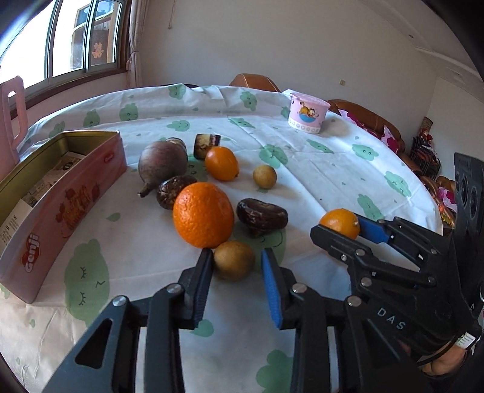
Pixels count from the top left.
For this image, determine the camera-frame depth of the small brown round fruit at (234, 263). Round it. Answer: Approximately 4 inches
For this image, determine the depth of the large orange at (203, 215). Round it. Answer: Approximately 4 inches
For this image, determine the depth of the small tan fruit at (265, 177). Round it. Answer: Approximately 7 inches
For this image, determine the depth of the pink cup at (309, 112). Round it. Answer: Approximately 14 inches
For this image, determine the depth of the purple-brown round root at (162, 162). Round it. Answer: Approximately 6 inches
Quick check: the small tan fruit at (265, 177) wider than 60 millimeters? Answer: No
